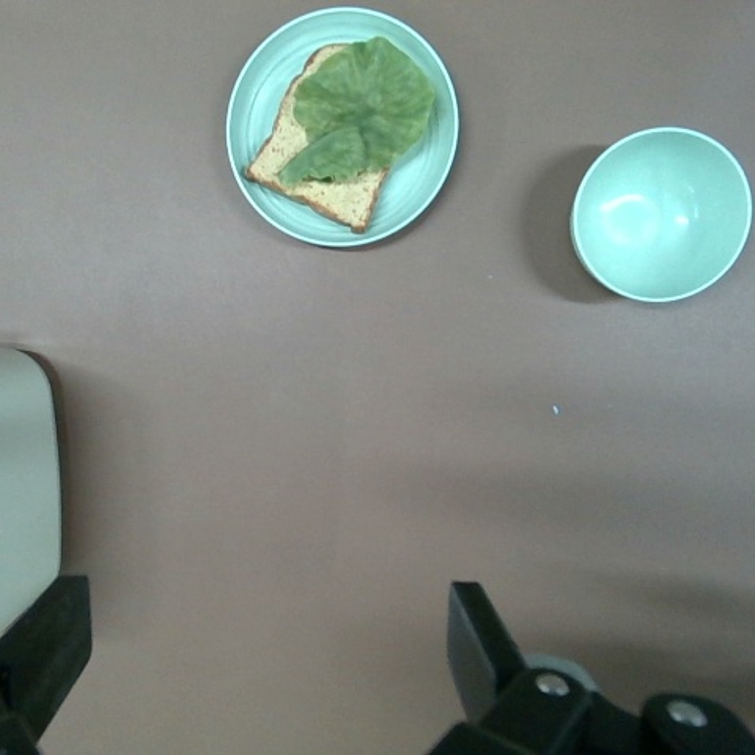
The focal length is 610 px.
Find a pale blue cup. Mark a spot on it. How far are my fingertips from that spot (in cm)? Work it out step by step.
Where the fingertips would meet: at (270, 614), depth ≈ 16.4 cm
Pale blue cup: at (661, 208), depth ≈ 52.1 cm
Forward = object depth − fingertip depth = 52.1 − 16.4 = 35.7 cm
Right of the fingertips ≈ 31.4 cm
Down from the fingertips ≈ -21.4 cm
Total distance = √(forward² + right² + down²) = √(35.7² + 31.4² + (-21.4)²) = 52.1 cm
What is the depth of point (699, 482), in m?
0.553
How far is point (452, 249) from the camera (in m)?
0.550
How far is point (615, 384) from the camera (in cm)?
55.0
